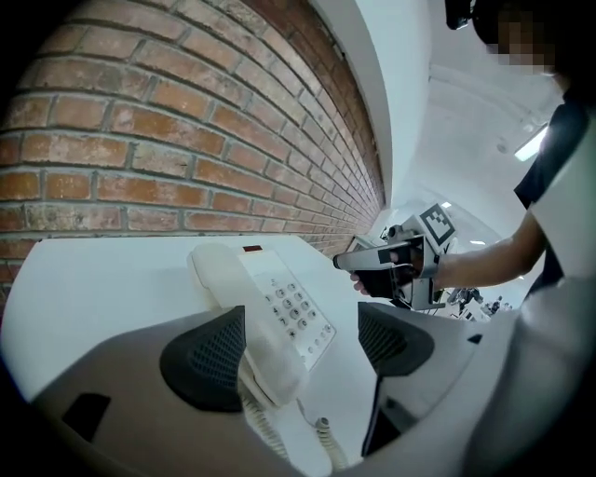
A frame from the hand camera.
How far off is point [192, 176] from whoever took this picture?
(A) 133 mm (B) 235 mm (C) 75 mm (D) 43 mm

B

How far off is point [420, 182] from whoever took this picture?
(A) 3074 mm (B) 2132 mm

B

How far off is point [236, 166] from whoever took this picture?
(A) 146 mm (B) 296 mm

B

